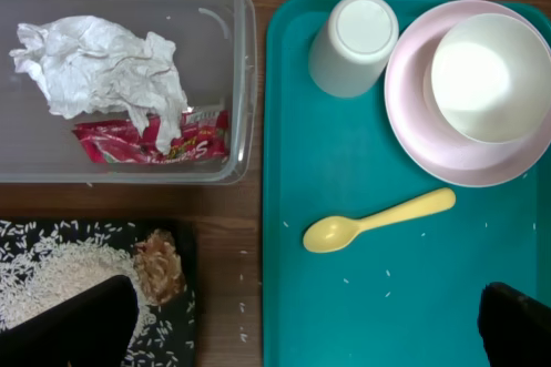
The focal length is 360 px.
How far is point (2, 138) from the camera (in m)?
0.333
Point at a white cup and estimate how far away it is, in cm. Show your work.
Pixel: (356, 39)
Opposite edges: (322, 27), (386, 64)
Size in pixels = sqrt((386 - 322)**2 + (64 - 27)**2) = 74 px
Real size ~ 5.8 cm
Distance = focal length * real size / size in pixels = 360 * 5.8 / 74 = 28.2 cm
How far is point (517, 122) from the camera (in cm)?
35.3
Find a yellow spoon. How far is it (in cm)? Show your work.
Pixel: (334, 232)
Opposite edges: (304, 240), (453, 203)
Size in pixels = sqrt((453 - 304)**2 + (240 - 203)**2) = 154 px
Real size ~ 15.6 cm
Distance = focal length * real size / size in pixels = 360 * 15.6 / 154 = 36.5 cm
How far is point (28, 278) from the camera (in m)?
0.332
